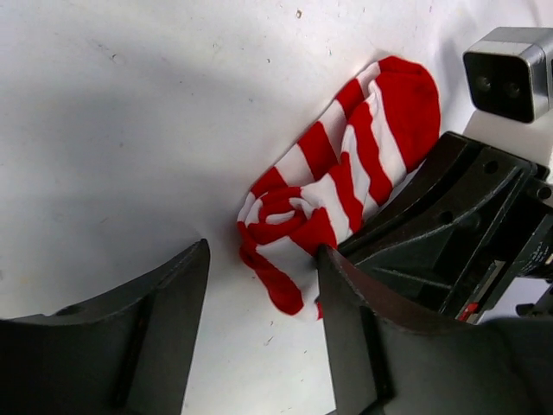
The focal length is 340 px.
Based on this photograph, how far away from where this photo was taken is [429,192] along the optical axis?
18.8 cm

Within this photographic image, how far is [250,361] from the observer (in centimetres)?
20.9

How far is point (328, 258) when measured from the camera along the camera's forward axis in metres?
0.126

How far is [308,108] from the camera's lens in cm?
16.0

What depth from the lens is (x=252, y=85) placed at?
0.137 meters

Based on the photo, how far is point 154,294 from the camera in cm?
8.8

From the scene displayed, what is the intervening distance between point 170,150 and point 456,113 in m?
0.220

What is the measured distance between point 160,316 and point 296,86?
111mm

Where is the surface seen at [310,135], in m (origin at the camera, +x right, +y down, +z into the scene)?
(0.017, -0.036, 0.163)

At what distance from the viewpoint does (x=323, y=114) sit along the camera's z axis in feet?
0.539

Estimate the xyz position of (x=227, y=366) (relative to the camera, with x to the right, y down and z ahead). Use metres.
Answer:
(-0.028, 0.091, 0.197)

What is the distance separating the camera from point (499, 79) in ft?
0.588

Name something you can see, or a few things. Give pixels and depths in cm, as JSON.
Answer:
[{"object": "red tag", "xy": [471, 309], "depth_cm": 18.8}]

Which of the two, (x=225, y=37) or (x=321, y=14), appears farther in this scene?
(x=321, y=14)

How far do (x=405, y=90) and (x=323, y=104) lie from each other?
5.1 cm

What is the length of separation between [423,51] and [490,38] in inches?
1.31

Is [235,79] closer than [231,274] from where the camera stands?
Yes

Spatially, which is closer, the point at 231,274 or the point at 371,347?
the point at 371,347
